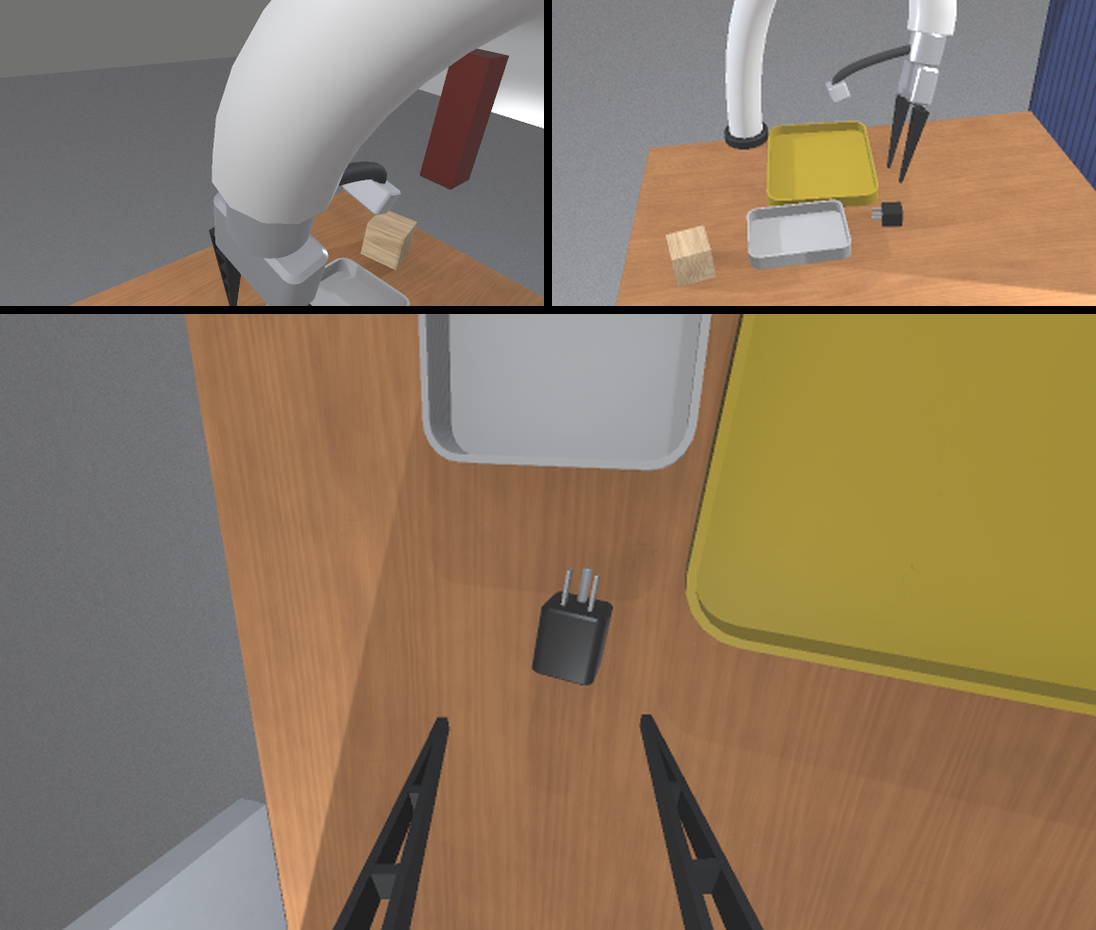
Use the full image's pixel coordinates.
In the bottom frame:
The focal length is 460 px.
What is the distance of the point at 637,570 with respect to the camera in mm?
224

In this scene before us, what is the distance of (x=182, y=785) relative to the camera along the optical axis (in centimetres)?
185.8

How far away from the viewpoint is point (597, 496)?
0.218 metres

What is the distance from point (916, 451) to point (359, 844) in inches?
15.36

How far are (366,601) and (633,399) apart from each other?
0.178 m

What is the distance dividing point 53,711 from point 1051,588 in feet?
9.491

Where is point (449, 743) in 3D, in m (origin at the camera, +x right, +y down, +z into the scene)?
(-0.061, 0.075, 0.284)

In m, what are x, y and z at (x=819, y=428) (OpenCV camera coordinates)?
(0.109, -0.078, 0.186)

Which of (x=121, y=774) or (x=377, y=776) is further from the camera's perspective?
(x=121, y=774)

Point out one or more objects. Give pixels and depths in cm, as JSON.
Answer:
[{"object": "tray", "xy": [907, 500], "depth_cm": 18.5}, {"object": "charger", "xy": [572, 633], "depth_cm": 20.6}]

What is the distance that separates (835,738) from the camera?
223 millimetres

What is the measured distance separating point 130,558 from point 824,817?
207.4 cm

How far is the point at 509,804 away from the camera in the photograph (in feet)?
0.936

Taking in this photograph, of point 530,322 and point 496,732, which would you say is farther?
point 496,732

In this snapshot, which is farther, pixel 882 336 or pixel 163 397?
pixel 163 397

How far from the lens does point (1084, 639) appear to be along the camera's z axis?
0.184m

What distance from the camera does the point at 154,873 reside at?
144.6 cm

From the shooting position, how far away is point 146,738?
1.827 m
